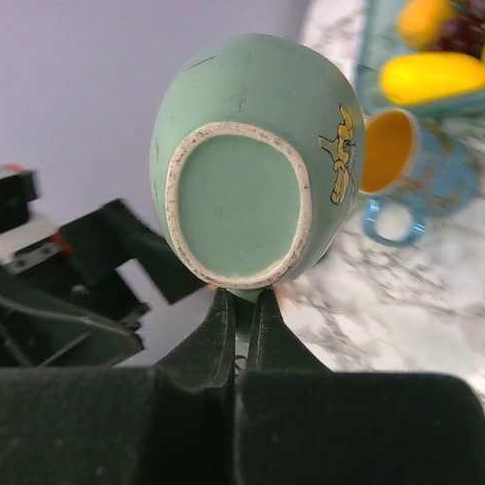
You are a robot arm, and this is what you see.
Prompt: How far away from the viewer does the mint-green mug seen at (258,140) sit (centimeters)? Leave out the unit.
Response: 9.6

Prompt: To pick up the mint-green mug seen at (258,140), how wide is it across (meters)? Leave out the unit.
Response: 0.061

